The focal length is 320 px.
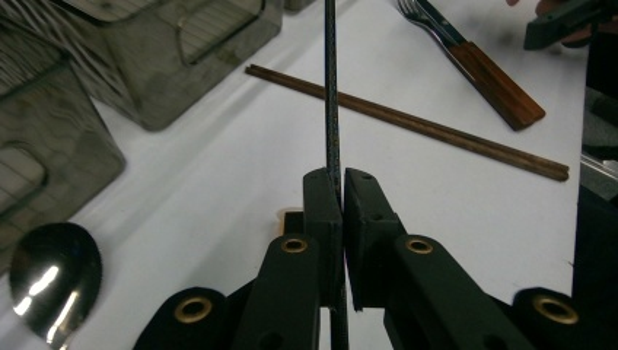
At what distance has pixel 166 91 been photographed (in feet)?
0.616

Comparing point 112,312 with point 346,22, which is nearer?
point 112,312

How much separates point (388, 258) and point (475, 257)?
14.1cm

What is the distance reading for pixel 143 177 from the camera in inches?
7.26

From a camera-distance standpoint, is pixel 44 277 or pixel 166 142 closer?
pixel 44 277

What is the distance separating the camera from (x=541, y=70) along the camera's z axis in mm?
300

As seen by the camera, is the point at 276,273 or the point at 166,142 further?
the point at 166,142

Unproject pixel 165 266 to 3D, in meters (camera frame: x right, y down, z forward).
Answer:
(-0.072, 0.047, 0.160)

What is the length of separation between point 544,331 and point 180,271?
152 millimetres

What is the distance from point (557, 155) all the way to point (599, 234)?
11.1cm

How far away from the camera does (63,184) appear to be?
15.0 centimetres

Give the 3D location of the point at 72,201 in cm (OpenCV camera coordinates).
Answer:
(-12.1, 1.4, 16.0)

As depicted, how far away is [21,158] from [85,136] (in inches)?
1.05

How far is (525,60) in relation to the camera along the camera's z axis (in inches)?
12.05

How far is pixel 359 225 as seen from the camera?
0.078 metres

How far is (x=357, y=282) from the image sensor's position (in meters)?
0.080

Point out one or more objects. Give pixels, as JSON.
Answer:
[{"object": "thin dark speckled utensil", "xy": [331, 94]}]

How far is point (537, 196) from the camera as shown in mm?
219
